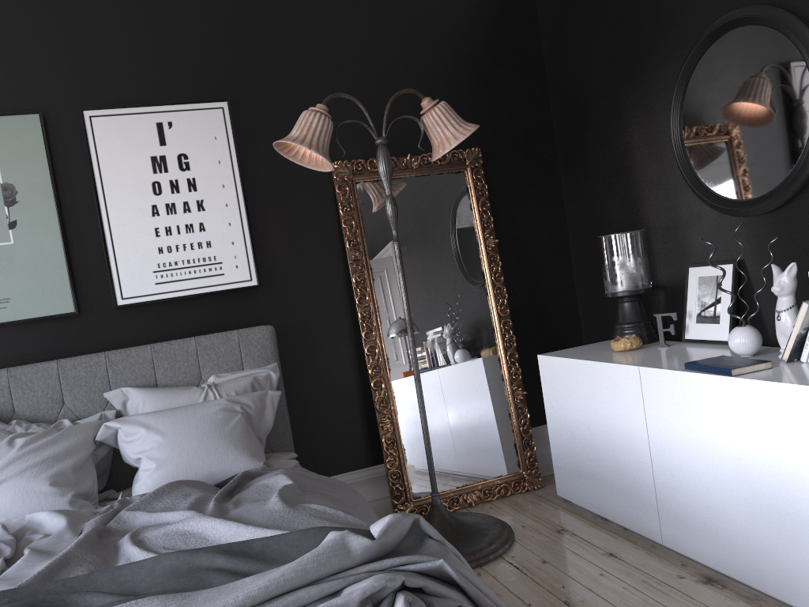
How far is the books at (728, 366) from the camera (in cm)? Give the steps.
Edge pixels: (684, 363), (770, 367)
Physical size ≈ 34.9 cm
Size in pixels = sqrt((770 - 684)^2 + (367 - 363)^2) = 86 px
Focal length ≈ 700 px
Distance from the camera = focal length * physical size / size in pixels = 700 * 34.9 / 86 = 284.1 cm
